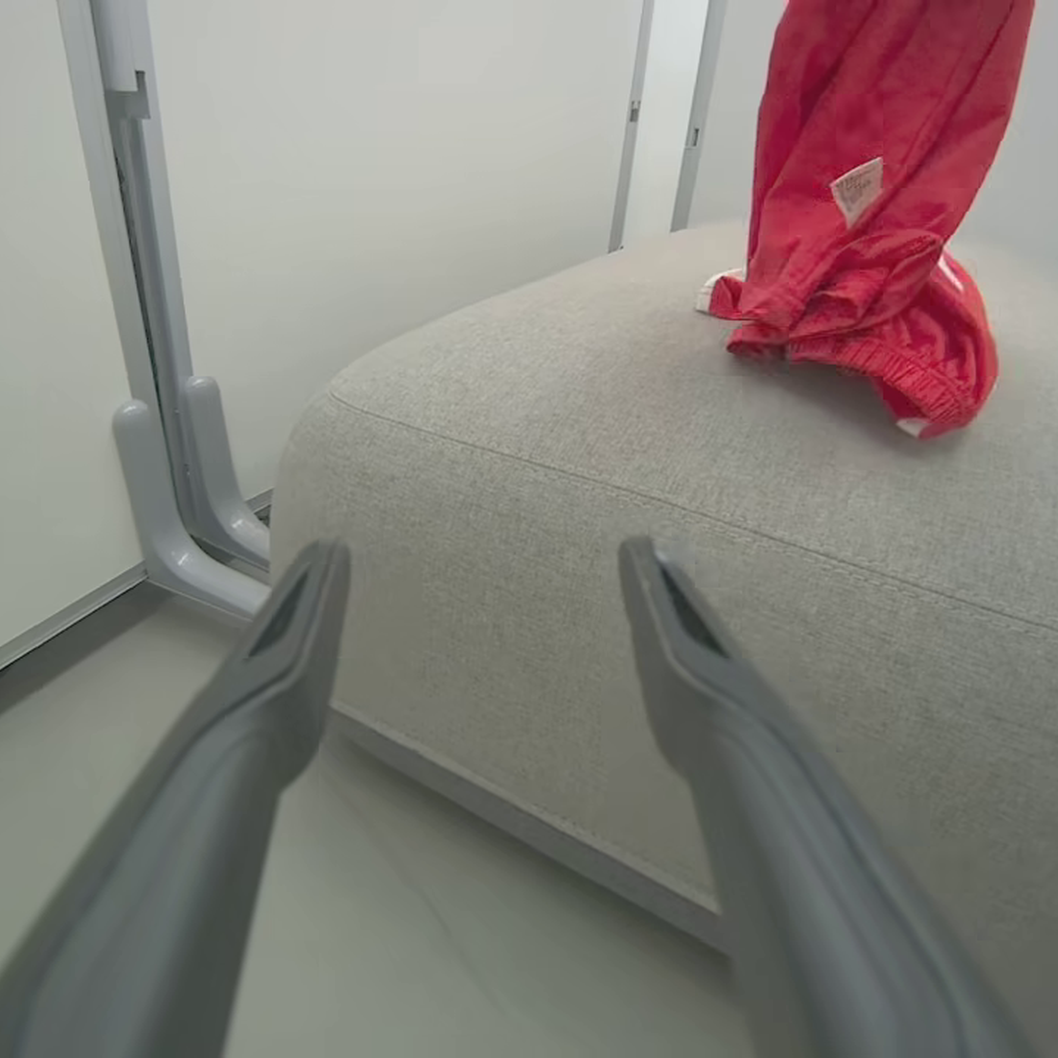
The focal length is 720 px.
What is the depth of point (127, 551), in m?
0.680
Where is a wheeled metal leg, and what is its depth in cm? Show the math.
Pixel: (184, 567)
Edges: (116, 440), (226, 612)
Apparent span = √((226 − 116)² + (612 − 440)²) = 204 px
Physical span ≈ 18.6 cm
Depth = focal length × physical span ÷ apparent span = 720 × 18.6 ÷ 204 = 65.6 cm
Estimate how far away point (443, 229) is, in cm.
99.1
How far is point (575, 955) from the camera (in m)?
0.484
